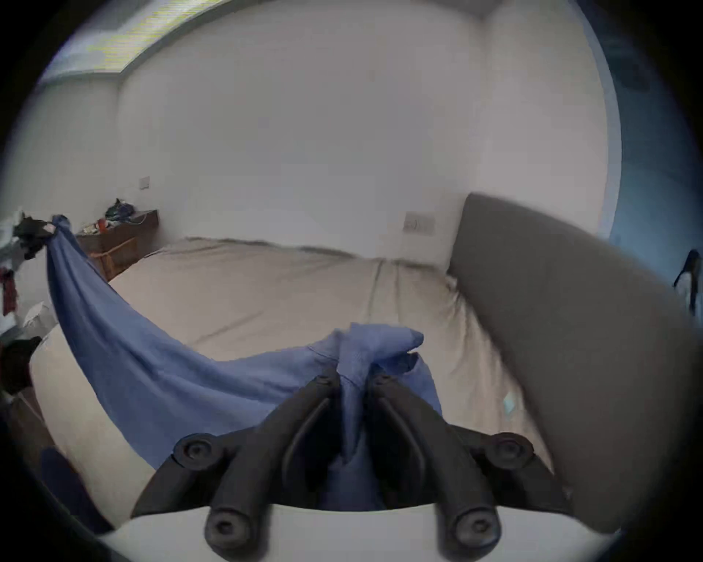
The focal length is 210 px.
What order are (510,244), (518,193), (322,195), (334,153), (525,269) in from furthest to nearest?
(322,195), (334,153), (518,193), (510,244), (525,269)

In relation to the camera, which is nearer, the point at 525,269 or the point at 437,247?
the point at 525,269

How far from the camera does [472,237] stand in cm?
94.2

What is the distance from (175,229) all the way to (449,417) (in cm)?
199.0

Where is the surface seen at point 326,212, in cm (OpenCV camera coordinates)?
(-14.4, -39.9, 115.8)

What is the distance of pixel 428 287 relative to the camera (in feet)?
3.33

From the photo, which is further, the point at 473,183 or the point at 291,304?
the point at 473,183

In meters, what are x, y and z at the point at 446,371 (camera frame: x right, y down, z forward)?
(0.287, 0.273, 0.550)

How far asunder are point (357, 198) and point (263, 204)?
1.886ft

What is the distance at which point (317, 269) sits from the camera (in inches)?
40.80

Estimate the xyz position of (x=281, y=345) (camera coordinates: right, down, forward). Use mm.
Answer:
(-208, 190, 577)

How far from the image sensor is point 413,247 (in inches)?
48.01

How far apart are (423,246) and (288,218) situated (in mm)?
836

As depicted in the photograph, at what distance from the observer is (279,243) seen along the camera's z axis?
126.6 centimetres

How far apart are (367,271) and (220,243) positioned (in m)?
0.99

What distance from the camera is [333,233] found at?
121.6cm

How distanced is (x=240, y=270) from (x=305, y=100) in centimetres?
99.1

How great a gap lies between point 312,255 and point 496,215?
97.4 cm

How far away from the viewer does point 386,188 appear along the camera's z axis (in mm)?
1072

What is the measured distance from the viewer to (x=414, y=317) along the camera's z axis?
78.0 cm

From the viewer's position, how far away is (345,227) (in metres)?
1.19

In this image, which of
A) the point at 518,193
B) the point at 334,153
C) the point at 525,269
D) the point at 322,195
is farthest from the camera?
the point at 322,195
